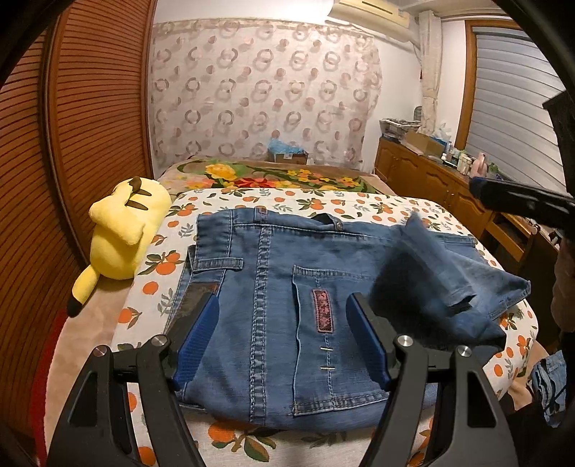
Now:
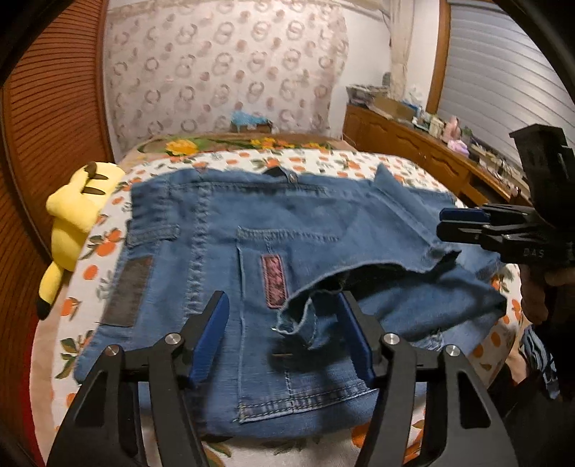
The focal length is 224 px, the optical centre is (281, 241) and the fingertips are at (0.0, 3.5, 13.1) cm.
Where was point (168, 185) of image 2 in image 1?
[232, 221]
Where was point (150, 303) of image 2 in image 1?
[218, 323]
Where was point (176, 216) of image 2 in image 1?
[240, 250]
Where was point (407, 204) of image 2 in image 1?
[433, 252]
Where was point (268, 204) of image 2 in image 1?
[318, 247]
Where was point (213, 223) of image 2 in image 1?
[273, 260]
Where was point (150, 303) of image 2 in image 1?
[219, 323]
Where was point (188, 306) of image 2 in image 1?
[254, 327]
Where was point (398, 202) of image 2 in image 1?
[425, 250]
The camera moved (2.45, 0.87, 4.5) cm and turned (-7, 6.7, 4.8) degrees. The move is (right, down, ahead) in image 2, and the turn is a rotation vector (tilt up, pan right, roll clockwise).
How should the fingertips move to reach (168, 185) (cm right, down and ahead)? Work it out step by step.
Same point in image 1: (232, 221)
Lens distortion: too large to triangulate
Estimated depth ≈ 20.1 cm
Right of the camera ≈ -11.4 cm
Down from the camera ≈ -5.7 cm
From the fingertips = (right, down, depth) - fingertips = (-11.4, -5.7, 20.1) - (0.0, 3.5, 13.1) = (-11.4, -9.2, 7.0) cm
Would closing now pinch that exact spot? no
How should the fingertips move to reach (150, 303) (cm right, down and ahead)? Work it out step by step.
Same point in image 1: (218, 323)
Lens distortion: too large to triangulate
Estimated depth ≈ 13.9 cm
Right of the camera ≈ -9.6 cm
Down from the camera ≈ 4.6 cm
From the fingertips = (right, down, depth) - fingertips = (-9.6, 4.6, 13.9) - (0.0, 3.5, 13.1) = (-9.6, 1.1, 0.8) cm
Would closing now pinch that exact spot? no
